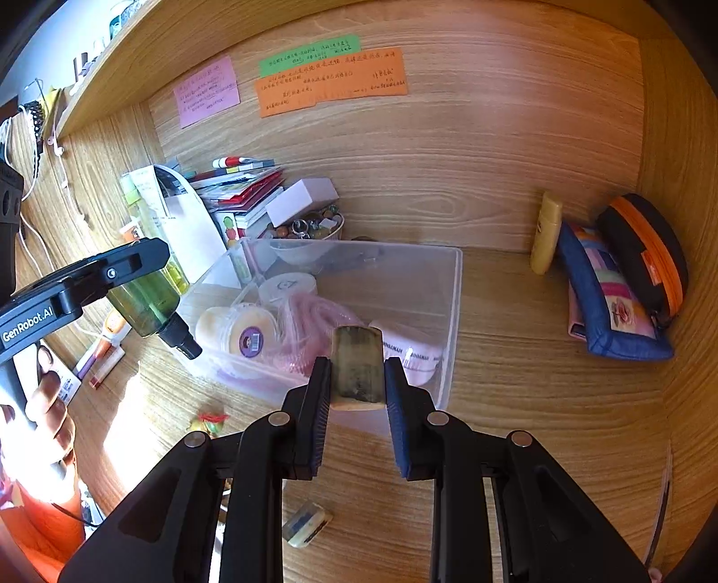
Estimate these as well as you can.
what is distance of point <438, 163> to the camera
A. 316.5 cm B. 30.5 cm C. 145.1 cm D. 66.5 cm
B.
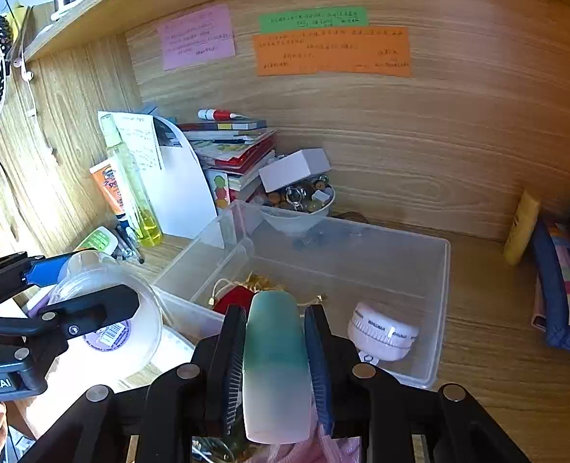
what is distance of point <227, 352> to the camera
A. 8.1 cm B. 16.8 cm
A.
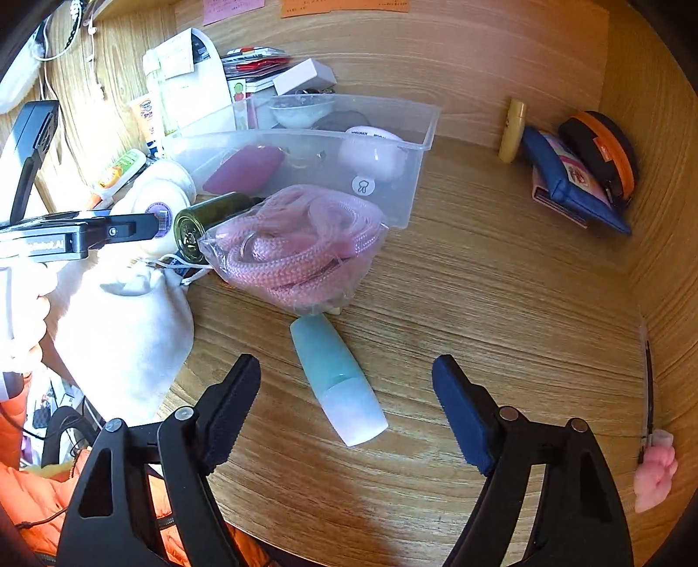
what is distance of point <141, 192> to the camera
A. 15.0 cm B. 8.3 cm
A.
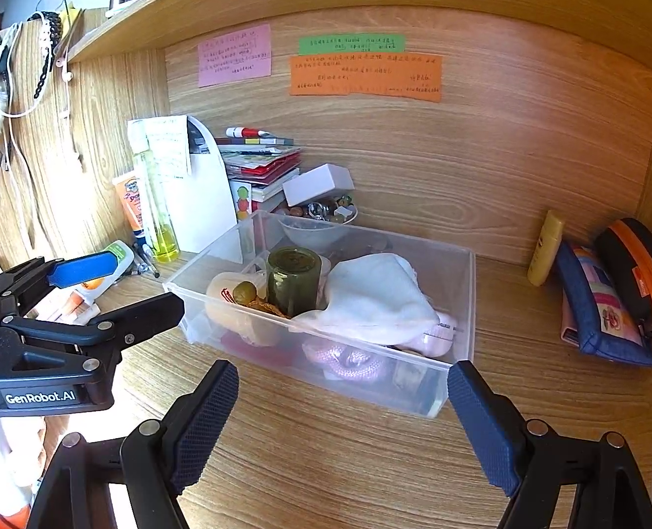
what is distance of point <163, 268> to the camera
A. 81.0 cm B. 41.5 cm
B.
